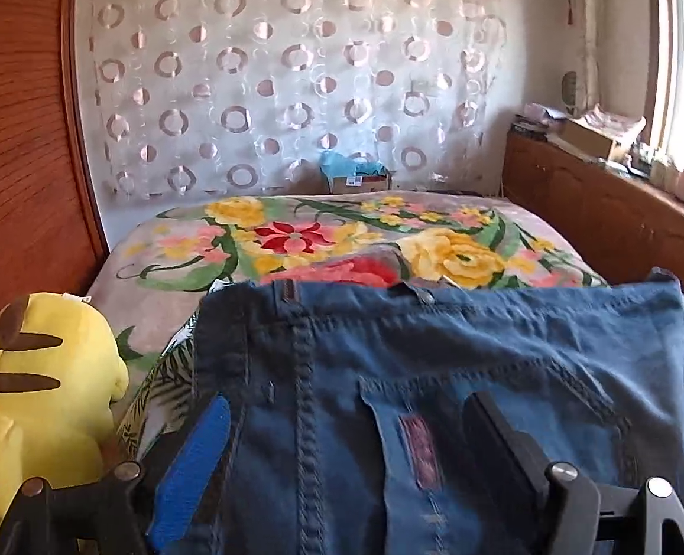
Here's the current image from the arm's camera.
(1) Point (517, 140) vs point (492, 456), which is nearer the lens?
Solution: Point (492, 456).
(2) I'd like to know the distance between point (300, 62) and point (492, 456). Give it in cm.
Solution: 190 cm.
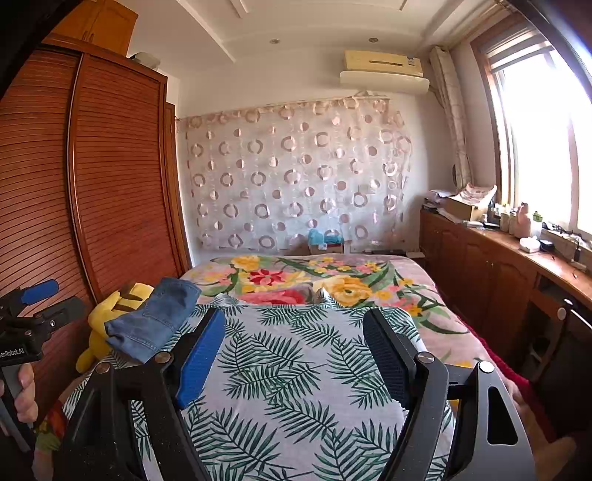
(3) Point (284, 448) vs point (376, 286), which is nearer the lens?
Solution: Point (284, 448).
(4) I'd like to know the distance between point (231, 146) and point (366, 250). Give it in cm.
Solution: 164 cm.
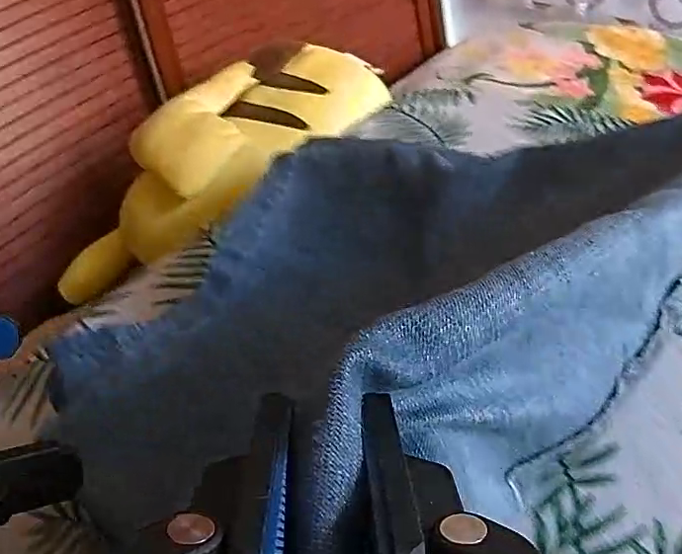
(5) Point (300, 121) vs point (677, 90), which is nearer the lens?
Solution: Point (300, 121).
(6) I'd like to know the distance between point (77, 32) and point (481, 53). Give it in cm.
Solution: 83 cm.
